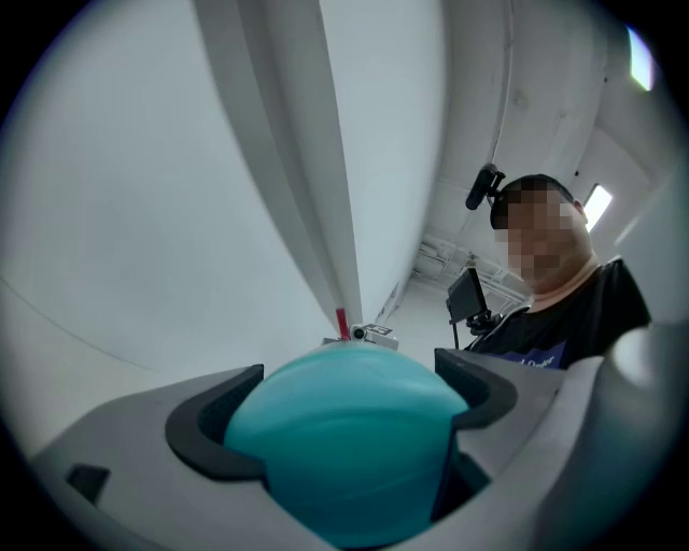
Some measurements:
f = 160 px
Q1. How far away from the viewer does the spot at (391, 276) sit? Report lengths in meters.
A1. roughly 1.36 m

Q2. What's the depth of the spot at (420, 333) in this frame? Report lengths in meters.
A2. roughly 2.37 m

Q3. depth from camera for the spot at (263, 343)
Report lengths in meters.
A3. roughly 0.60 m

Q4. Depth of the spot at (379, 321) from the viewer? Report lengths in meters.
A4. roughly 2.11 m

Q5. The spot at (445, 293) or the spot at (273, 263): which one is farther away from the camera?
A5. the spot at (445, 293)

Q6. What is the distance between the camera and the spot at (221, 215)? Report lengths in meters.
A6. roughly 0.31 m

